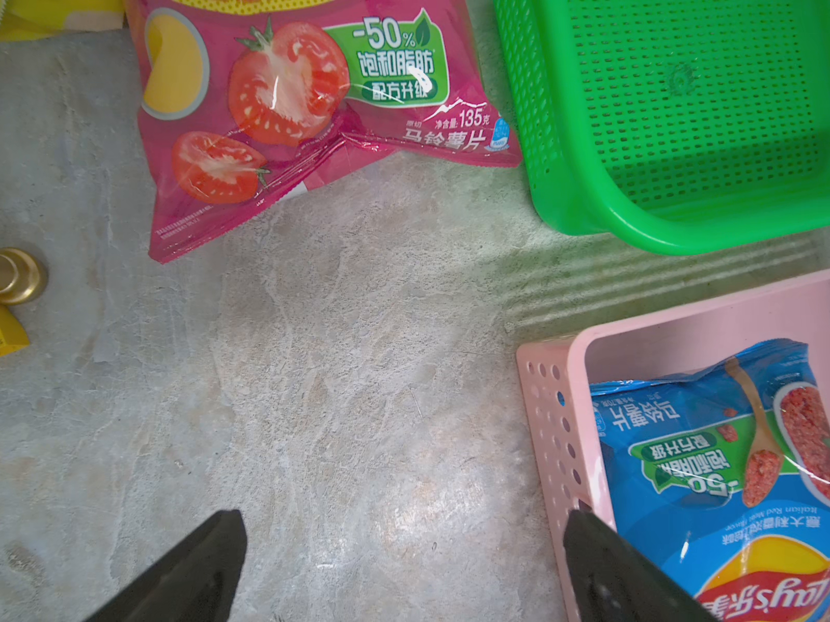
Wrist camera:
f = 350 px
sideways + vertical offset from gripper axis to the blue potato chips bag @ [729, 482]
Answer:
6.9 inches to the right, then 2.7 inches down
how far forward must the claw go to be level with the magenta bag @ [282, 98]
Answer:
4.5 inches
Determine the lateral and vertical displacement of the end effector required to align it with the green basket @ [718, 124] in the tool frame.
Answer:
10.5 inches to the right, then 3.8 inches up
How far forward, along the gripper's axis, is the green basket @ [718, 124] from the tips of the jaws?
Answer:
10.9 inches
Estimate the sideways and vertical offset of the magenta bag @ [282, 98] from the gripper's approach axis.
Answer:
2.1 inches to the left, then 4.0 inches up
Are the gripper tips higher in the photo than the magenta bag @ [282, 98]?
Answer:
no
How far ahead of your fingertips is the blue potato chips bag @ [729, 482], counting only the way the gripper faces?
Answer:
2.7 inches
